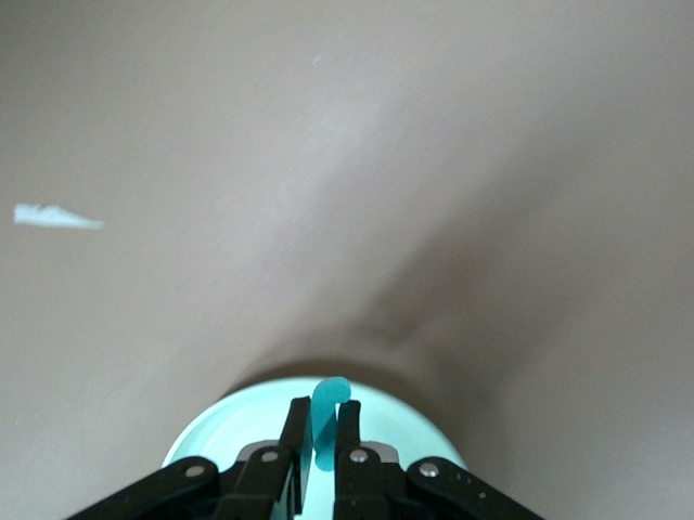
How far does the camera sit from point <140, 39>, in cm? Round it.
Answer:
23 centimeters
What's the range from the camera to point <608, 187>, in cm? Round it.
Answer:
24 centimeters
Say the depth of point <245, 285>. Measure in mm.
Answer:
255 millimeters
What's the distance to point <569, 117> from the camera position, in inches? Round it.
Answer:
9 inches
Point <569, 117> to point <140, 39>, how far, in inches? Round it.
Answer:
10 inches
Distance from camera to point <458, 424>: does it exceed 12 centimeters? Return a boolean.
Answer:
True
